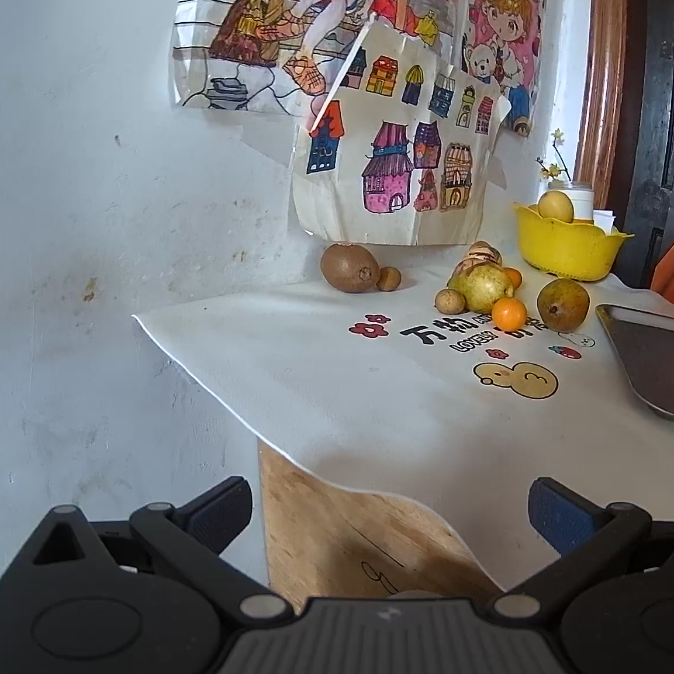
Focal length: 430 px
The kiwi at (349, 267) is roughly 6.0cm across.
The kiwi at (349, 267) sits 41.2cm from the camera.
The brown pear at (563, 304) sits 38.7cm from the camera.
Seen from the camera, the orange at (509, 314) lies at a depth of 38.6cm.
